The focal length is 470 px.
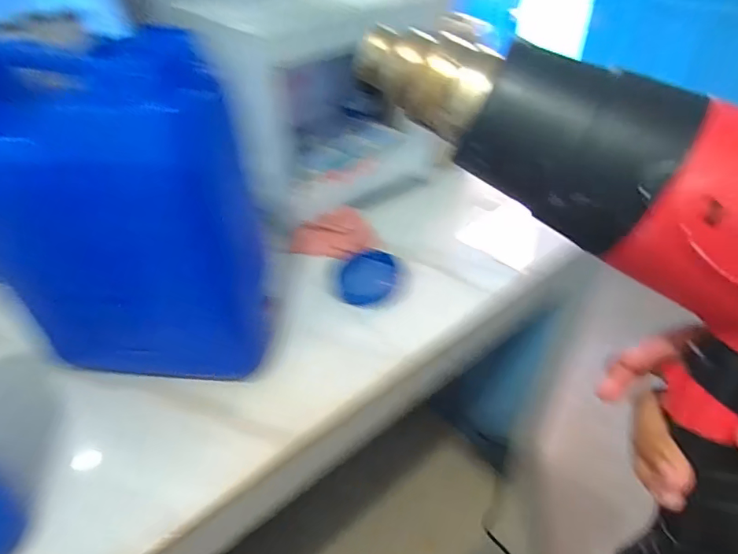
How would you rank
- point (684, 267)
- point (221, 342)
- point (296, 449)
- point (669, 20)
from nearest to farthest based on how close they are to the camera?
point (684, 267) < point (296, 449) < point (221, 342) < point (669, 20)

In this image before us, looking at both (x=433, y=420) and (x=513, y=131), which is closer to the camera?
(x=513, y=131)

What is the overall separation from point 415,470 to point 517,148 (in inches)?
52.31

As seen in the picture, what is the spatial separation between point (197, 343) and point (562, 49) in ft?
6.715

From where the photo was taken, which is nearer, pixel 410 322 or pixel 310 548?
pixel 410 322

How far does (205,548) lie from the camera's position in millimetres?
545

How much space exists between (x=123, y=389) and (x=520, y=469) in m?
0.913

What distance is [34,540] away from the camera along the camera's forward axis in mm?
518

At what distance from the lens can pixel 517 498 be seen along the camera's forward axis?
3.680 ft

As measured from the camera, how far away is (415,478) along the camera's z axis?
4.423 ft

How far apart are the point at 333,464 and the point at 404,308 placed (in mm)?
245

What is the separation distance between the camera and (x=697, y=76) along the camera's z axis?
1577 mm

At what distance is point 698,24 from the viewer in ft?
4.929

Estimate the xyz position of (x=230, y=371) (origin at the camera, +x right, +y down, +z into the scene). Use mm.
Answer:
(-198, 136, 674)

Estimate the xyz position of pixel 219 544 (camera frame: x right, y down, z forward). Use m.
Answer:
(-0.178, 0.318, 0.558)

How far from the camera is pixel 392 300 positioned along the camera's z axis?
2.410 ft

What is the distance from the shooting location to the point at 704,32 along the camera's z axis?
4.937 ft

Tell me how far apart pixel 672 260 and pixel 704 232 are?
0.043 ft

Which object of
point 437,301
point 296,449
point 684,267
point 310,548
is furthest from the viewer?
point 310,548

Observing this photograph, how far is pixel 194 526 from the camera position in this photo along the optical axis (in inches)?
20.70

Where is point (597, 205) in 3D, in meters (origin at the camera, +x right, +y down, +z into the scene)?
(0.081, -0.025, 0.166)
